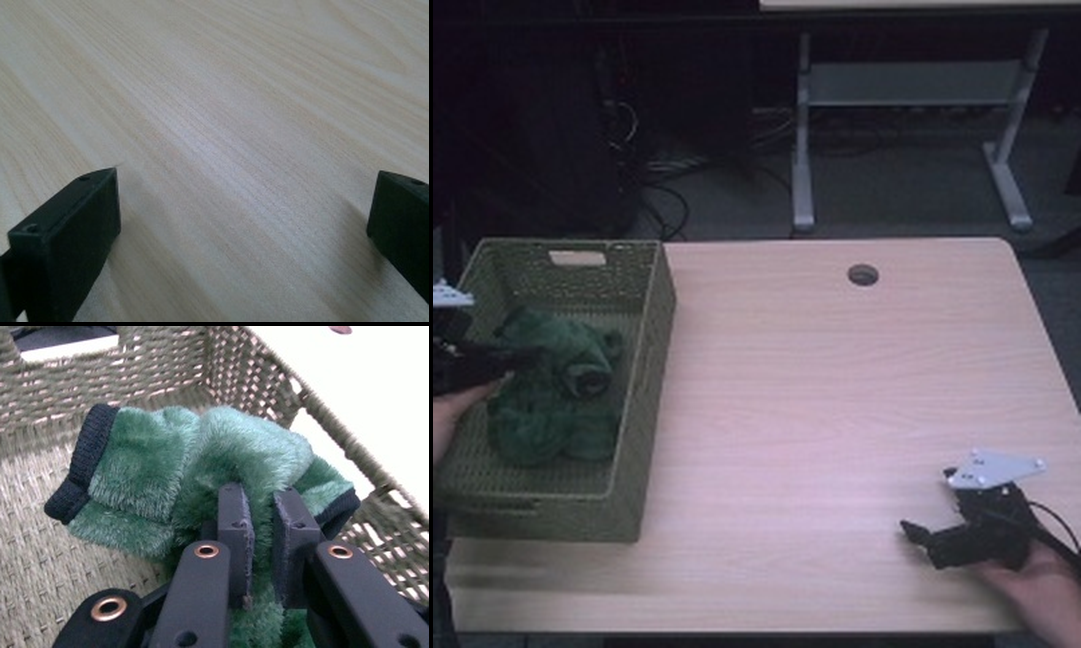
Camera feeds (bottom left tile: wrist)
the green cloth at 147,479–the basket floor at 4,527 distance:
185 millimetres.
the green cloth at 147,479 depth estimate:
121 millimetres.
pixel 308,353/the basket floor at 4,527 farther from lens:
Pixel 308,353.
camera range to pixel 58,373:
266 millimetres.
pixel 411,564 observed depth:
178 millimetres.
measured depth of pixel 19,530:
238 millimetres.
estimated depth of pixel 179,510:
123 millimetres.
